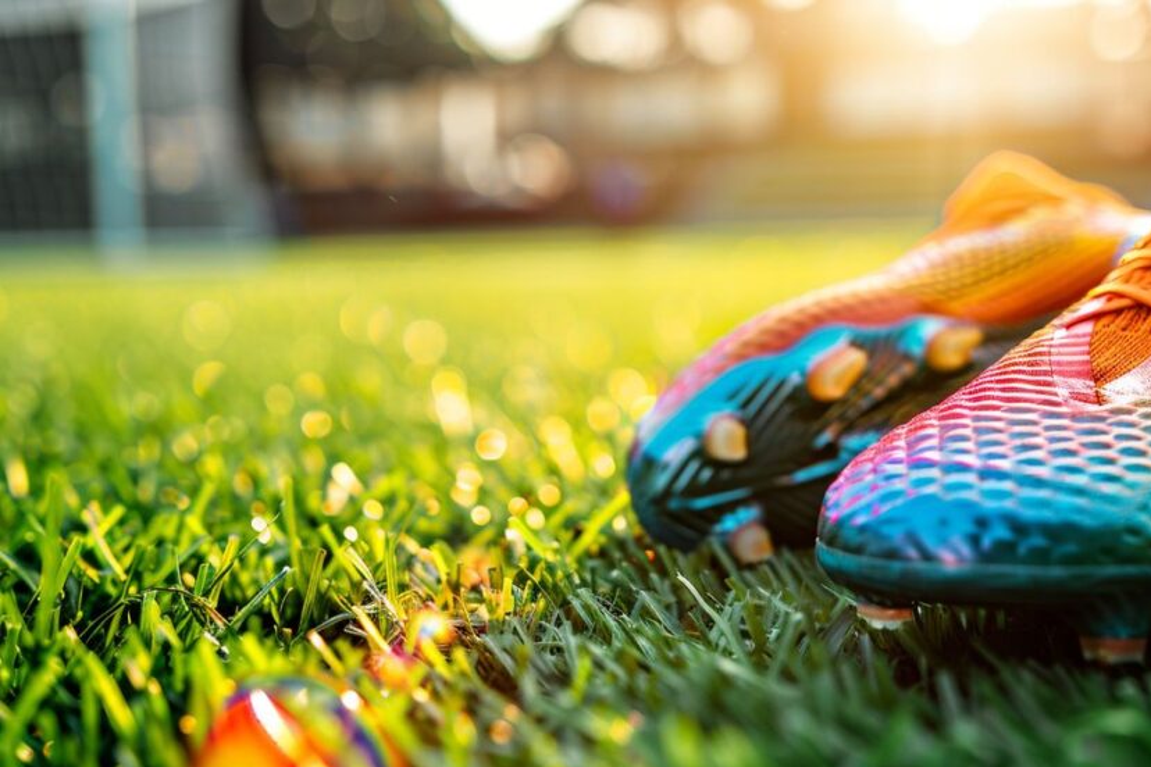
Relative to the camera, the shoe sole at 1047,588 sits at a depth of 588 millimeters.
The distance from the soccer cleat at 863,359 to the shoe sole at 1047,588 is 194 millimeters.
